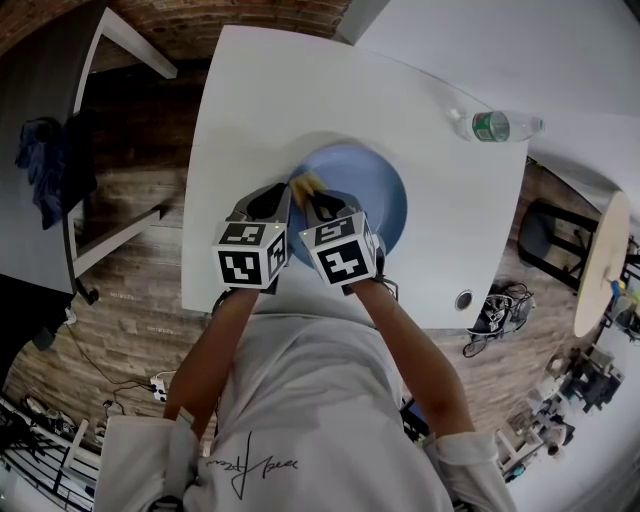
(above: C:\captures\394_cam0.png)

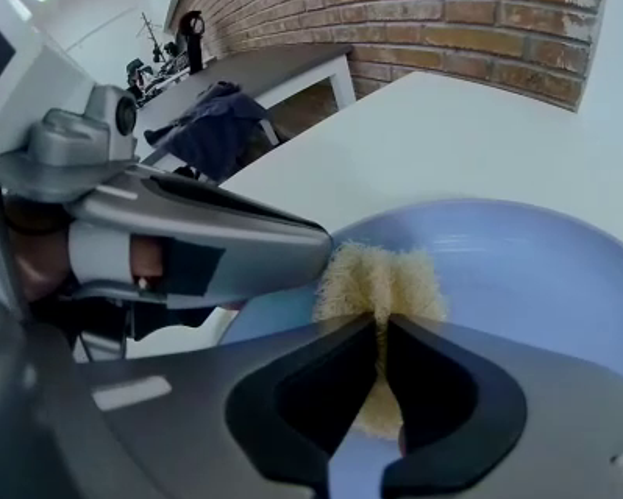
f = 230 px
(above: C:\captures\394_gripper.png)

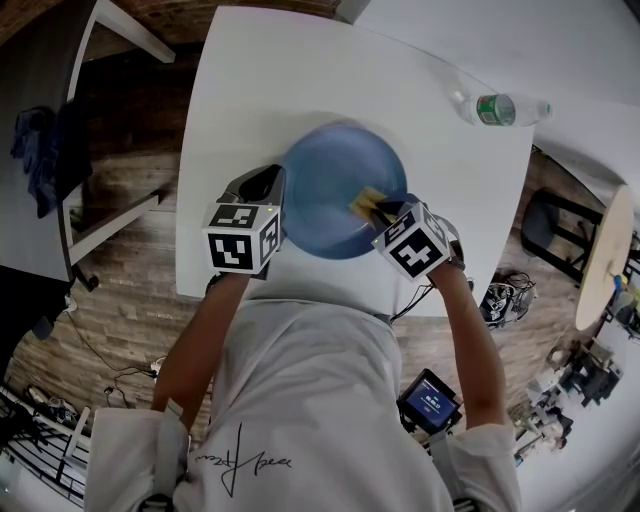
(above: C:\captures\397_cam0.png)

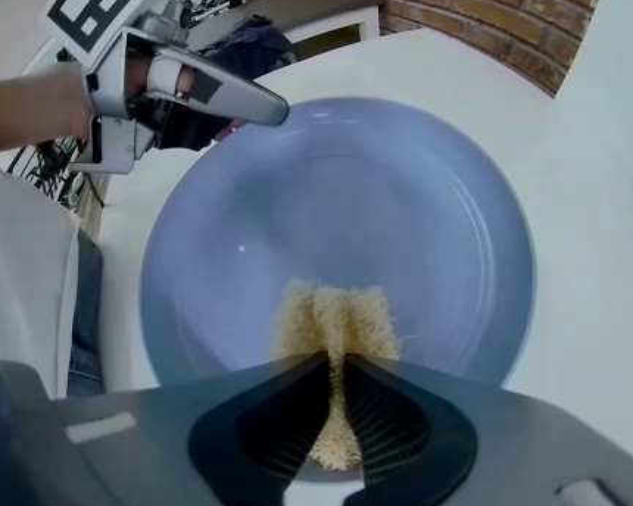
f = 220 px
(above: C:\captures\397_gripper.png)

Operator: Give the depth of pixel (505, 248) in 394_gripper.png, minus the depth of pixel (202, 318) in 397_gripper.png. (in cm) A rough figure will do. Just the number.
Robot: -5
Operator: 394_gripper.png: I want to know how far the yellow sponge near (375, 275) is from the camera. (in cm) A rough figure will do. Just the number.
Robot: 12
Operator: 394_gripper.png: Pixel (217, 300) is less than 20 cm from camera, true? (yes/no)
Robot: Yes.
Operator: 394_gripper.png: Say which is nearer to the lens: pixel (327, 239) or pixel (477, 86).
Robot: pixel (327, 239)
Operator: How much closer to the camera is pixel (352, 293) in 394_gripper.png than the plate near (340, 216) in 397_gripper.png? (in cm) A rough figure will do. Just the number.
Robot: 4
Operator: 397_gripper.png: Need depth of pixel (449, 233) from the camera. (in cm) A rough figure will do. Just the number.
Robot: 13
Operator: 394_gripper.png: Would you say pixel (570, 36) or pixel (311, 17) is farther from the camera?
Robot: pixel (311, 17)
